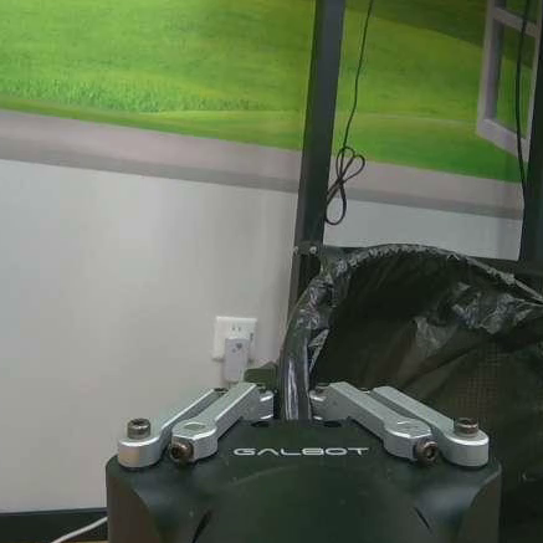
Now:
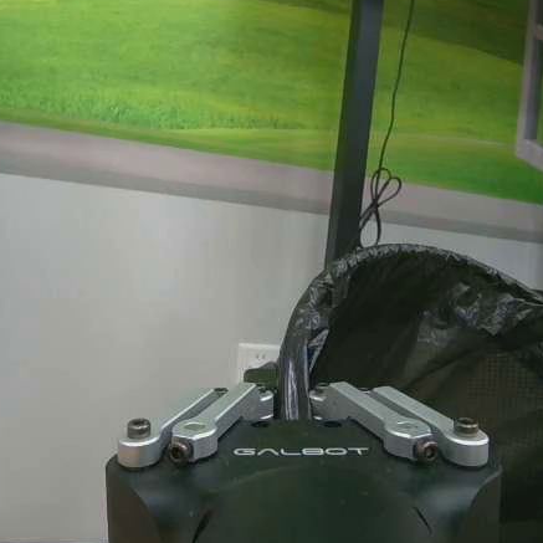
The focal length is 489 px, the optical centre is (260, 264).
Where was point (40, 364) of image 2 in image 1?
[25, 340]
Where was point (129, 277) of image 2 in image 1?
[109, 256]
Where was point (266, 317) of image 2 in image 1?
[241, 291]
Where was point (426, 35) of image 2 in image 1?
[390, 18]
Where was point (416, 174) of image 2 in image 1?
[380, 152]
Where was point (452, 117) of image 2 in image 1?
[416, 97]
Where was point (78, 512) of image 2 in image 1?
[67, 479]
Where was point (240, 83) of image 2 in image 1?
[211, 67]
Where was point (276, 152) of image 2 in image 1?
[247, 133]
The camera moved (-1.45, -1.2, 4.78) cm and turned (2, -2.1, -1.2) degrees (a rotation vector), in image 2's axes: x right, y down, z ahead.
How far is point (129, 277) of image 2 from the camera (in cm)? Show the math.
Same point in image 1: (109, 256)
Lens distortion: small
With the camera's turn undone = (109, 256) rotated by (-2, 2.1, 1.2) degrees = (128, 270)
Shift in y = 270 - 277 = -7 px, too small to triangulate
Depth ≈ 85.8 cm
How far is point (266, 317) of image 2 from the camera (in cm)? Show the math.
Same point in image 1: (241, 291)
Lens distortion: small
With the camera's turn undone = (241, 291) rotated by (-2, 2.1, 1.2) degrees = (258, 308)
Shift in y = 308 - 317 = -9 px, too small to triangulate
Depth ≈ 91.6 cm
